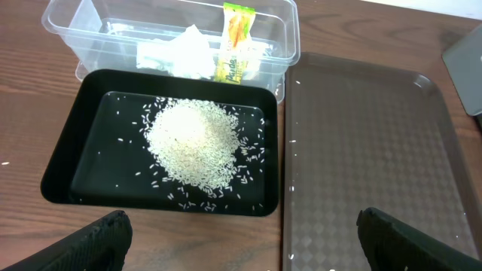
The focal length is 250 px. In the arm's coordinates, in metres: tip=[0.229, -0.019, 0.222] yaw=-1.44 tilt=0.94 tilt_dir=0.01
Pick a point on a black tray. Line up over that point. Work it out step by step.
Black tray: pixel (96, 162)
Spot straight below the gripper: (211, 247)
Error right in the picture ~ -0.159 m
Error up in the picture ~ 0.101 m
Picture right, in the arm's axes = (cos(yaw), sin(yaw)) = (cos(-1.44), sin(-1.44)) = (0.130, -0.991)
Picture up, in the arm's axes = (-sin(yaw), cos(yaw)) = (0.991, 0.130)
Move = error right * picture right + error up * picture up = -0.159 * (0.130, -0.991) + 0.101 * (0.991, 0.130) = (0.079, 0.171) m
Target = tip + move = (0.229, -0.019) + (0.079, 0.171) = (0.308, 0.152) m
Length of the move = sqrt(0.079**2 + 0.171**2) = 0.188 m
Lined up before the move (within 0.02 m)? 0.188 >= 0.02, so no
